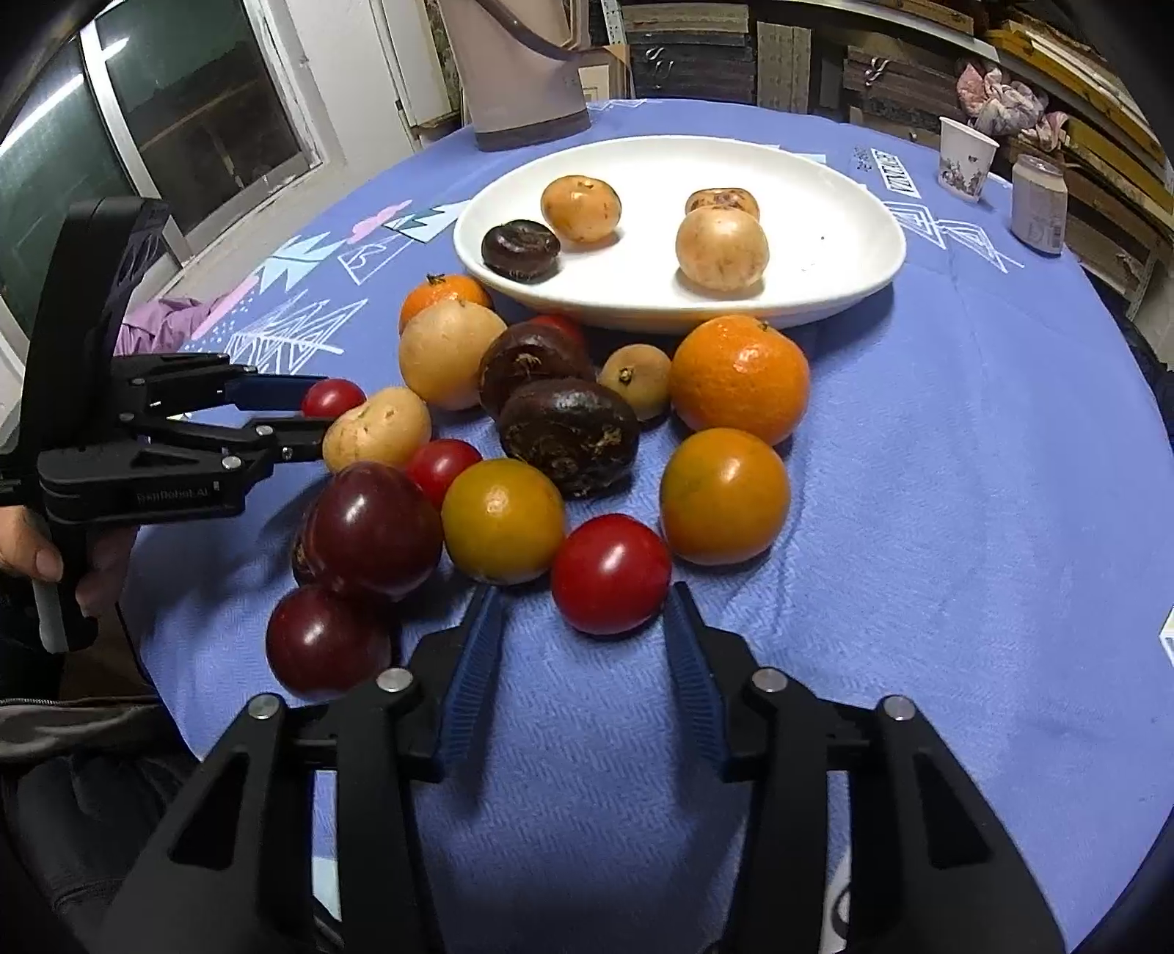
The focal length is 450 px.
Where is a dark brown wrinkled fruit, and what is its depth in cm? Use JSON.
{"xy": [569, 428], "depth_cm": 12.8}
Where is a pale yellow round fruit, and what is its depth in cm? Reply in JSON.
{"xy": [446, 339], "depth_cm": 15.4}
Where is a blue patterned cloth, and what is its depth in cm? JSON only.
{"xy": [577, 842], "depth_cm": 9.0}
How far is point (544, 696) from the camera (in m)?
0.12
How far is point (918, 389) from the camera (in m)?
0.15
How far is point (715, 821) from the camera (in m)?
0.09
